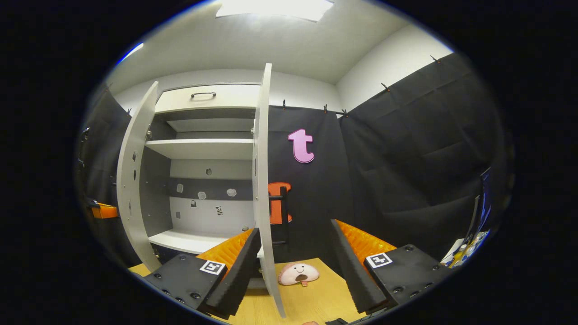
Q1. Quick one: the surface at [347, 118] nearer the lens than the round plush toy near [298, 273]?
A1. No

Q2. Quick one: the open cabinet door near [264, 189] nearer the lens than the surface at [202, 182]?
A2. Yes

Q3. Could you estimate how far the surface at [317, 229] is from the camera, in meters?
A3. 0.559 m

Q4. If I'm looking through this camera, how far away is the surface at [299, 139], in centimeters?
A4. 65.3 cm

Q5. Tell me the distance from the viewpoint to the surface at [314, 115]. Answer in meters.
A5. 0.718 m

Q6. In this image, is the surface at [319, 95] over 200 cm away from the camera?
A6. No

